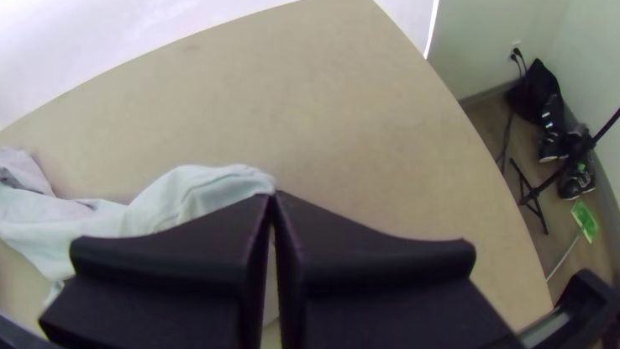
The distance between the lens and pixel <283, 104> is 33 cm.
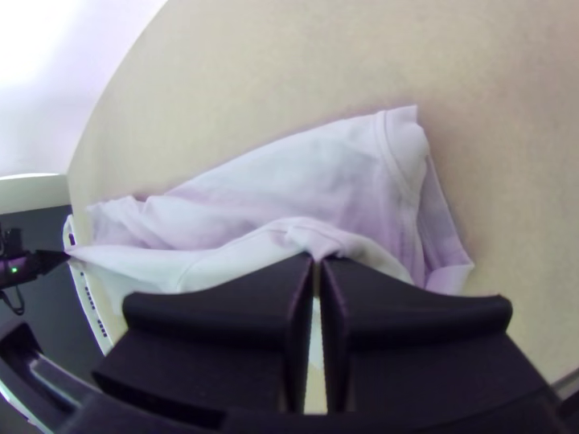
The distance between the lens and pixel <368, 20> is 16 cm.
